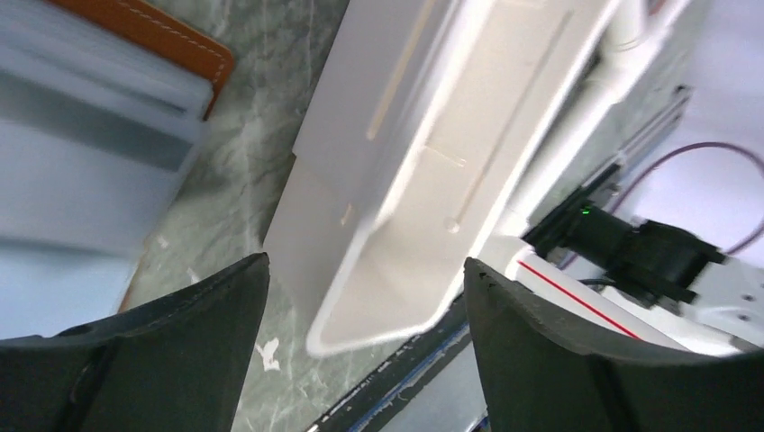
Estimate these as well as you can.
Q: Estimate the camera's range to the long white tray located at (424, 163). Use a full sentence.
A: The long white tray is at a depth of 0.228 m.
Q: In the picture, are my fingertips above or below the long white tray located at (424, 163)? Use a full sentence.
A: The fingertips appear below the long white tray located at (424, 163) in the picture.
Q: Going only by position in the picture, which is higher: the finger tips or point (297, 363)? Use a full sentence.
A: In the picture, the finger tips appear higher than point (297, 363).
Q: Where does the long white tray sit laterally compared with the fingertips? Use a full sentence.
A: Seen from the wrist camera, the long white tray is offset from the fingertips by 0.031 m to the right.
